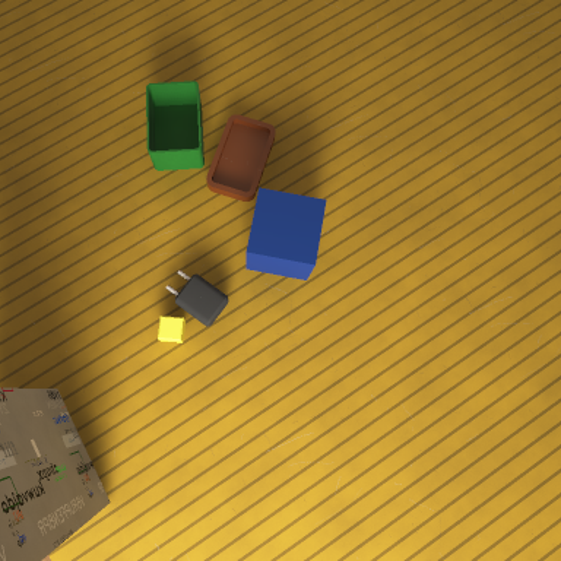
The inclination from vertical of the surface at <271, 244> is 90°.
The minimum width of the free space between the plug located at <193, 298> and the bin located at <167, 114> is 4.6 in.
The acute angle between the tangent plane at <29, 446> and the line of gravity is 0°.
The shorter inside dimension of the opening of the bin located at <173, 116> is 2.0 in.
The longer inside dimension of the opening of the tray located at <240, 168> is 3.0 in.
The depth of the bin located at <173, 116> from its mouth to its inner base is 1.5 in.
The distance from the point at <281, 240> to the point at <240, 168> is 4.8 in.
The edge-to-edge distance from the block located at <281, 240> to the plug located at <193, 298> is 1.4 in.
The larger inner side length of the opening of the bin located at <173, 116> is 3.0 in.
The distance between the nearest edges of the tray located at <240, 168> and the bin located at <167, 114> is 0.4 in.
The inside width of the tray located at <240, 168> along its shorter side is 1.7 in.
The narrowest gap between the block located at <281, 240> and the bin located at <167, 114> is 3.1 in.
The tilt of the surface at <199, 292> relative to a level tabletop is 1°.
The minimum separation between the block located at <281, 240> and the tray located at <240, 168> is 0.6 in.
